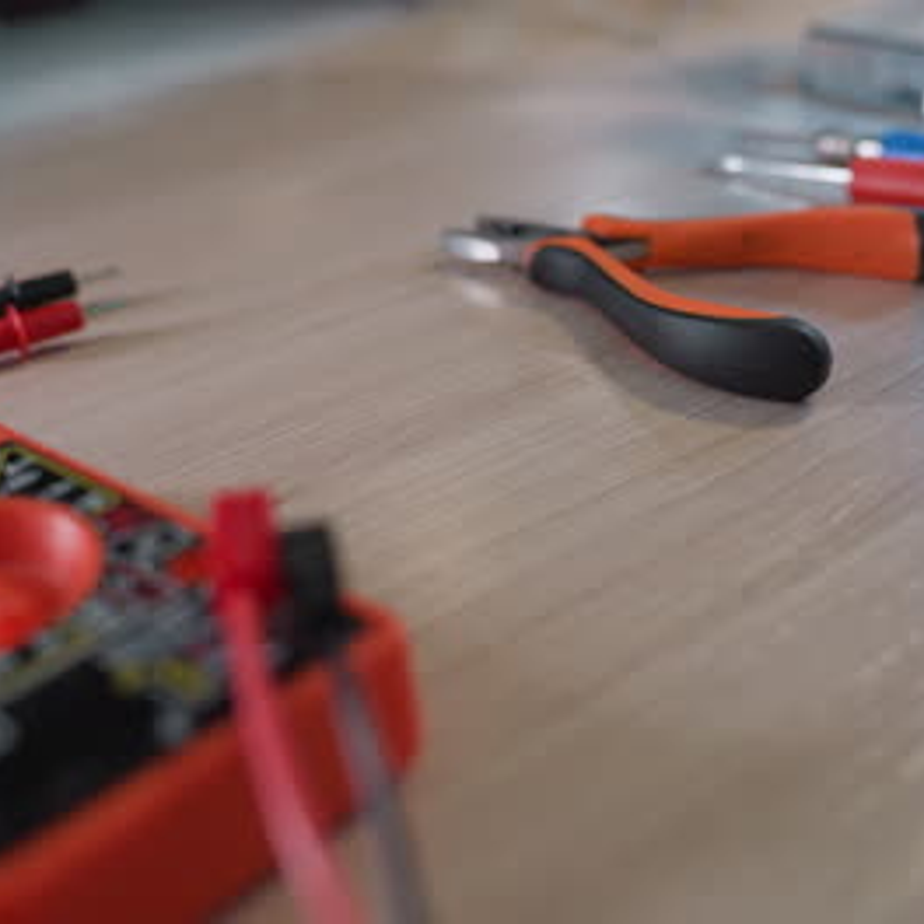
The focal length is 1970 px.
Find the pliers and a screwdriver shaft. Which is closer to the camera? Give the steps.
Pliers: pixel (719, 246), depth ≈ 46.2 cm
Screwdriver shaft: pixel (782, 169), depth ≈ 52.7 cm
Compare the depths: 46.2 < 52.7
Answer: pliers
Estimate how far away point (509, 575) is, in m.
0.356
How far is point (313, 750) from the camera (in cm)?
30.2
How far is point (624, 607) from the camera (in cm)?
34.7
